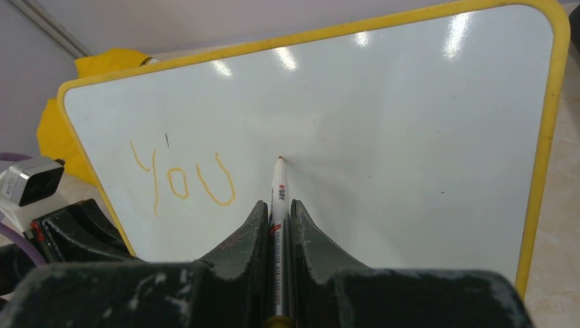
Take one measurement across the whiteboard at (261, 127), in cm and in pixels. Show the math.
Physical span ≈ 34.0 cm
Endpoints: (67, 117), (538, 143)
Span in the image = √((538 - 67)² + (143 - 117)²) = 472 px
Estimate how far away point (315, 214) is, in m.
0.22
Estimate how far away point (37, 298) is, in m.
0.03
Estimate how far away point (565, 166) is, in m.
0.33
